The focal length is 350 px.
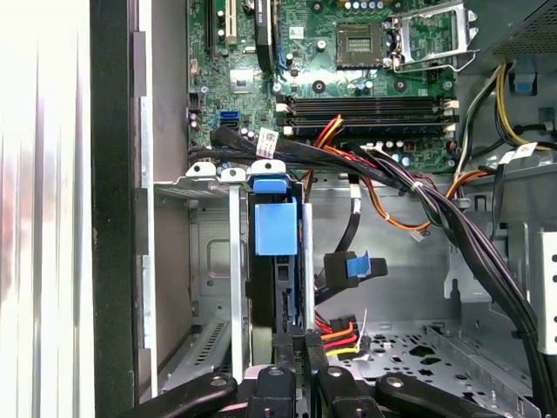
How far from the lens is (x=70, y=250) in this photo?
0.333 m

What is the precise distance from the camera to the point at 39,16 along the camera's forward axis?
0.337m

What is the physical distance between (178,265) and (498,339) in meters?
0.258

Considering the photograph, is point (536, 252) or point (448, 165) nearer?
point (536, 252)

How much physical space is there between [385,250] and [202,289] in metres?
0.178

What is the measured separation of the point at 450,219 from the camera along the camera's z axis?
0.238m

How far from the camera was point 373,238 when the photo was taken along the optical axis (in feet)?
1.081

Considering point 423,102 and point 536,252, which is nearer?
point 536,252

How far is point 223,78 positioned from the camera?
0.315 metres

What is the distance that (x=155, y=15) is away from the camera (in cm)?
23.9

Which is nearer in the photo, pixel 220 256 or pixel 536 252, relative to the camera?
pixel 536 252

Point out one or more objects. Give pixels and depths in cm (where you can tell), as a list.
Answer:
- disk (275, 228): 17.4 cm
- red-yellow-black wire (337, 333)

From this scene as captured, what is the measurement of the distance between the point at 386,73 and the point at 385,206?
123 millimetres

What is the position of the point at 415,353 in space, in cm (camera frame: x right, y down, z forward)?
(11.1, 11.3, 27.5)

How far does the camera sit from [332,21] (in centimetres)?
31.6

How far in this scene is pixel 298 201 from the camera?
186 millimetres

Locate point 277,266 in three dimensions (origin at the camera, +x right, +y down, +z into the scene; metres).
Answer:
(0.000, 0.028, 0.178)

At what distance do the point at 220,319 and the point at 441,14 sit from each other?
0.345m
